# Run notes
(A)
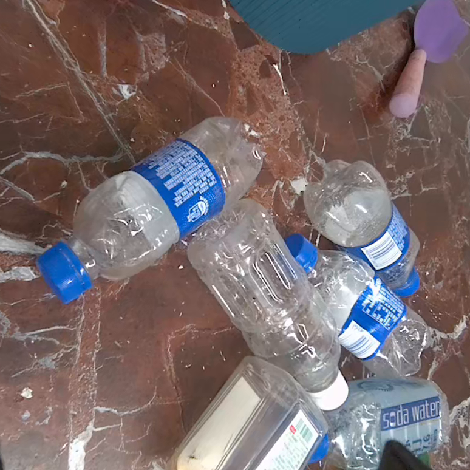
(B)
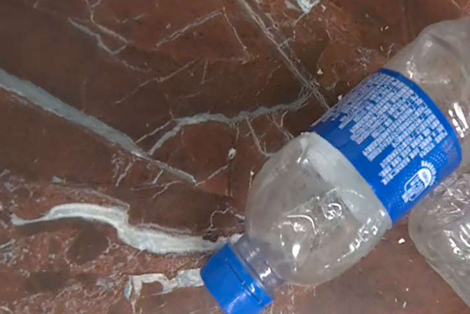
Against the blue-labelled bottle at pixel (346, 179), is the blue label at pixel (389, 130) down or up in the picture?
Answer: Up.
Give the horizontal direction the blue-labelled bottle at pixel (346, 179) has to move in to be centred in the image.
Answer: Left.
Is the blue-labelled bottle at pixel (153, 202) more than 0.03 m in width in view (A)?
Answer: Yes.
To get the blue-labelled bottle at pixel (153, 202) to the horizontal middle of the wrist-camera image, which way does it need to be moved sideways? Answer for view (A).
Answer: Right.
